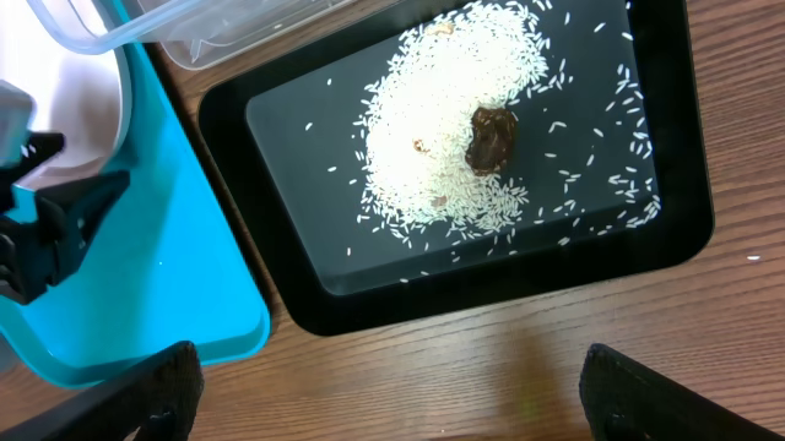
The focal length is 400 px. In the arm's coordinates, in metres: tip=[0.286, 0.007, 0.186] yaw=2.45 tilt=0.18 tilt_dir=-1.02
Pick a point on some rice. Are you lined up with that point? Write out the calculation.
Rice: at (429, 136)
Going straight down, the gripper lands at: (437, 170)
Gap right in the picture ≈ -0.006 m
Gap up in the picture ≈ 0.023 m
Picture right, in the arm's axes = (cos(yaw), sin(yaw)) = (cos(2.45), sin(2.45)) = (-0.770, 0.638)
Picture up, in the arm's axes = (-sin(yaw), cos(yaw)) = (-0.638, -0.770)
Move = gap right × picture right + gap up × picture up = -0.006 × (-0.770, 0.638) + 0.023 × (-0.638, -0.770) = (-0.010, -0.022) m
New position = tip + move = (0.286, 0.007) + (-0.010, -0.022) = (0.276, -0.015) m
Distance to move = √((-0.010)² + (-0.022)²) = 0.024 m
Lined up (within 0.02 m)? 0.024 ≥ 0.02, so no
